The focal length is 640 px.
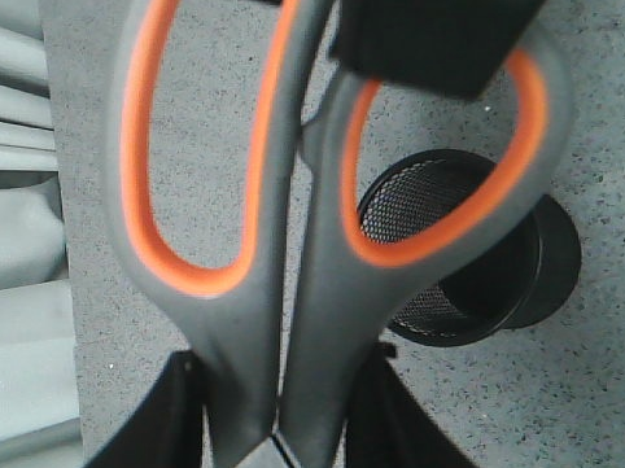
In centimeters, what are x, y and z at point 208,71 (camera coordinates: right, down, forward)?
(-8.5, -13.2, 51.4)

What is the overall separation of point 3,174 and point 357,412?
1.937ft

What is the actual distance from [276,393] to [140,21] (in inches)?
2.76

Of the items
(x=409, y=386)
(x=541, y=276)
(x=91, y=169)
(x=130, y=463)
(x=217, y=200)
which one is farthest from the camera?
(x=91, y=169)

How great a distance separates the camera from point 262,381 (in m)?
0.115

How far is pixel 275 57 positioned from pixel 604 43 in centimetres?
30.5

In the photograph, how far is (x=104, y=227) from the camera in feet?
1.860

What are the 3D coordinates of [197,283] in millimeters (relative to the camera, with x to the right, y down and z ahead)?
(-21, 9, 114)

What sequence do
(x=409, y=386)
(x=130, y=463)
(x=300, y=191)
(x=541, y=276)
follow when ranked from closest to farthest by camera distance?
(x=130, y=463) < (x=541, y=276) < (x=409, y=386) < (x=300, y=191)

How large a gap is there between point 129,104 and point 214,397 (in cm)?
5.4

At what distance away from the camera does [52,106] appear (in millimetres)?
627

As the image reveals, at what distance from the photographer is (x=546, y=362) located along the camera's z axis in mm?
355

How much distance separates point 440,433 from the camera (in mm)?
89

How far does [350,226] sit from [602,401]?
0.282 metres

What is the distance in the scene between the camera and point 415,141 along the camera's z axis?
407 mm

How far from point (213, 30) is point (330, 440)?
17.73 inches

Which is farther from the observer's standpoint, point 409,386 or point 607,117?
point 409,386

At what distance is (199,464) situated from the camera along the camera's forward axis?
99 millimetres

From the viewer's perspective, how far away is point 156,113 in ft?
1.781

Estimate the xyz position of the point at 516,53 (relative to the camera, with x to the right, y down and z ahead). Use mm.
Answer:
(32, -29, 103)

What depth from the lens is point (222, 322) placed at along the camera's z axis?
4.46 inches

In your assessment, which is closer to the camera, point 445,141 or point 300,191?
point 445,141

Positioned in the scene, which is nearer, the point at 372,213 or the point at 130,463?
the point at 130,463
